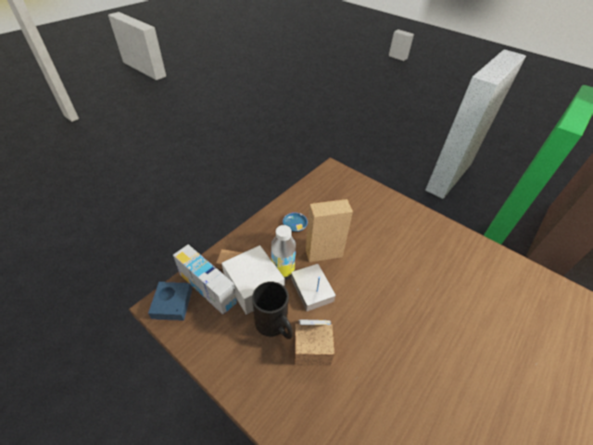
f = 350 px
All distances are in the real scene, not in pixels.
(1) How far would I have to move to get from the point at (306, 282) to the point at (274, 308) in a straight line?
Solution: 9 cm.
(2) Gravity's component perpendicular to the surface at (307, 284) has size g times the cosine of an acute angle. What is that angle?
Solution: 0 deg.
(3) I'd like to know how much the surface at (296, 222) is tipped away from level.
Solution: 1 deg.
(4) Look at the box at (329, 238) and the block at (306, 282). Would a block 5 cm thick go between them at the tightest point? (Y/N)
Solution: N.
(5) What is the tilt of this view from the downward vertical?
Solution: 43 deg.
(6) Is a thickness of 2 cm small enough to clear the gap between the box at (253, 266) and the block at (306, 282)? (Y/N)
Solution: Y.
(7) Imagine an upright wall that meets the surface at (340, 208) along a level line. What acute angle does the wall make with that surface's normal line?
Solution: 1 deg.
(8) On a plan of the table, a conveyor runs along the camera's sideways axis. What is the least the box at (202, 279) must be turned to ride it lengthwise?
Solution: 41 deg.
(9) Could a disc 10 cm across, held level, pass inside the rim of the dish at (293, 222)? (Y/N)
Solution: N.
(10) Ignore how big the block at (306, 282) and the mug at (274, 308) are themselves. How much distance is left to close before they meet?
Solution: 4 cm.
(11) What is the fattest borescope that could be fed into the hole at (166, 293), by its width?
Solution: 3 cm.
